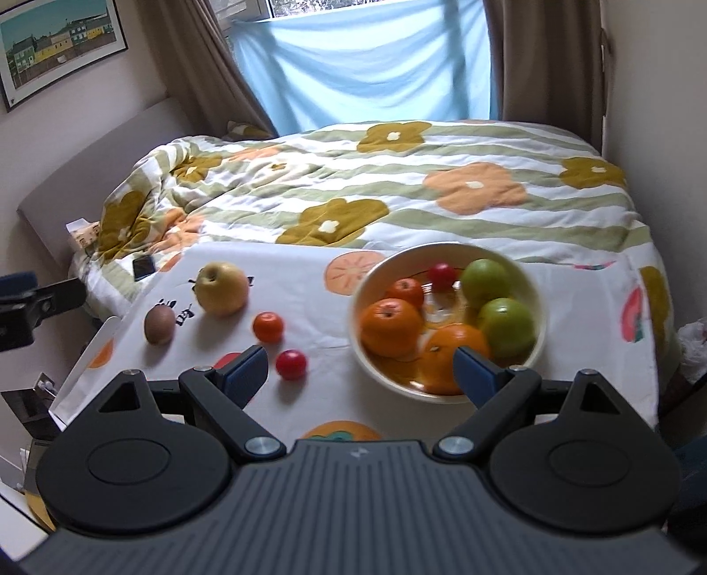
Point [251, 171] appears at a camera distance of 118.7 cm.
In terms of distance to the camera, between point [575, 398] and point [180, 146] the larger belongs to point [180, 146].
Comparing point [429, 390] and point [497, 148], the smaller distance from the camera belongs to point [429, 390].
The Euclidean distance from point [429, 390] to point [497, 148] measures 95.5 cm.
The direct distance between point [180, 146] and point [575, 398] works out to 155.2 cm.
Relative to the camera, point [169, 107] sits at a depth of 144.2 cm.
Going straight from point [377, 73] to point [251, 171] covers 79.9 cm.
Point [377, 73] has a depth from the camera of 139.8 cm.
